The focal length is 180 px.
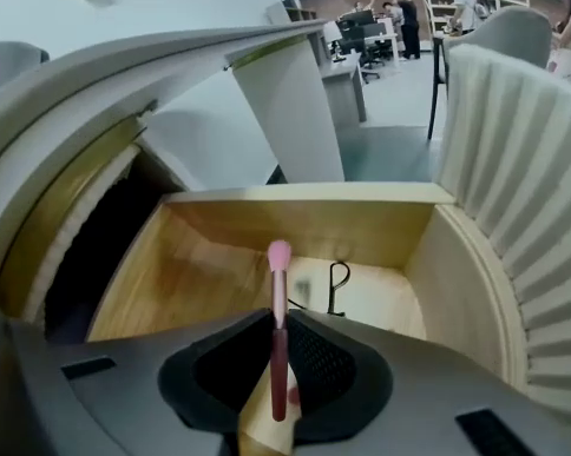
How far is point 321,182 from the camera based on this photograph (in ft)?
2.527

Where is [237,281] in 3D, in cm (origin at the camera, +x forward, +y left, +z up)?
(20.9, 5.8, -6.5)

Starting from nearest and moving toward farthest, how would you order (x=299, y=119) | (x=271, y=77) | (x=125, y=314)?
(x=125, y=314)
(x=271, y=77)
(x=299, y=119)

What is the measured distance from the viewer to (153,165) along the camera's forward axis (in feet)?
0.526

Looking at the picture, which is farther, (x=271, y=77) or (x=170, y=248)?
(x=271, y=77)

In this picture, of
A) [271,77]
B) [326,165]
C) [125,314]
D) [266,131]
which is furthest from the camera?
[326,165]

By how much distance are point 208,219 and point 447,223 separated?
203mm

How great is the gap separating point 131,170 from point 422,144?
1.367 metres

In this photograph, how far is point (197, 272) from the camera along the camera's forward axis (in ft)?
0.763

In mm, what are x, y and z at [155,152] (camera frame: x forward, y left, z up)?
(149, 132, 76)

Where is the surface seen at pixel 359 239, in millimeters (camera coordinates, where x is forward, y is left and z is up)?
(133, -57, -9)

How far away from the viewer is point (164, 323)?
0.193m

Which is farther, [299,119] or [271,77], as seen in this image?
[299,119]

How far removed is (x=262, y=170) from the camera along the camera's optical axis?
40.43 inches

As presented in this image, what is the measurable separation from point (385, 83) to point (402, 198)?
3355mm

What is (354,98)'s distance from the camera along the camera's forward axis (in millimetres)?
1099

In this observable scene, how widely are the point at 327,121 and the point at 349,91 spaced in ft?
2.560

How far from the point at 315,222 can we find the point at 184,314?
20.8 centimetres

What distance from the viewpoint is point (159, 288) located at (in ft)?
0.630

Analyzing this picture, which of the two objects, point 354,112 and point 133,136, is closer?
point 133,136

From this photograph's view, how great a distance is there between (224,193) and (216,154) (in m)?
0.726

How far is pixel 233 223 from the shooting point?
176 mm

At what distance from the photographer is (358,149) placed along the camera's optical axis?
110.3 centimetres
